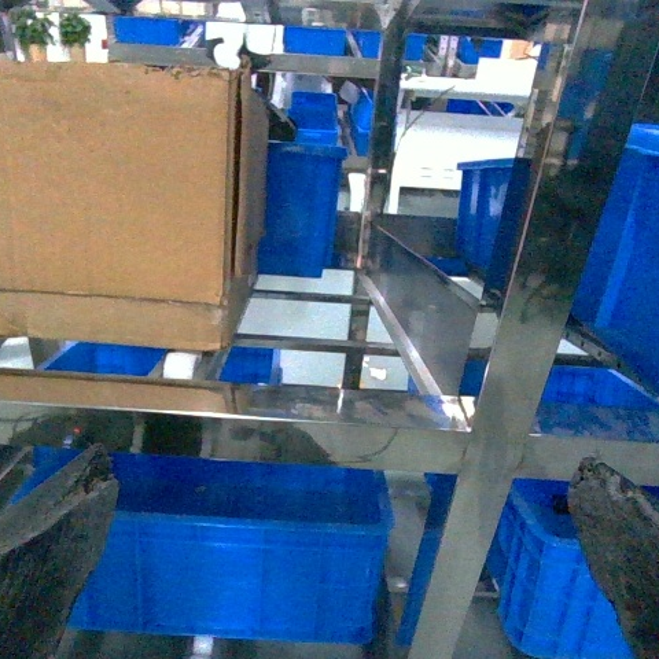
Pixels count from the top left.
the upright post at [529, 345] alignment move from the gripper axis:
12.6 centimeters to the right; 8.9 centimeters down
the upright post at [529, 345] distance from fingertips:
25.1 centimeters
